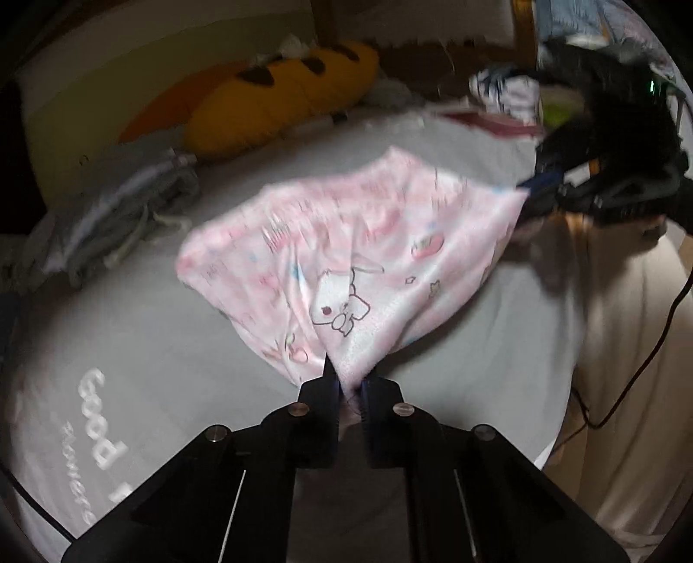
| lens-to-pixel <393, 143> distance | 39.9cm. |
| pixel <380, 187> depth from viewpoint | 24.1cm. |
| pixel <414, 359> range from camera | 14.9cm. |
| extra camera distance pixel <515, 273> compared to pixel <466, 253> | 4.8cm. |
| pixel <232, 196> range from camera | 35.2cm. |
| camera range to pixel <355, 344> | 11.4cm. |
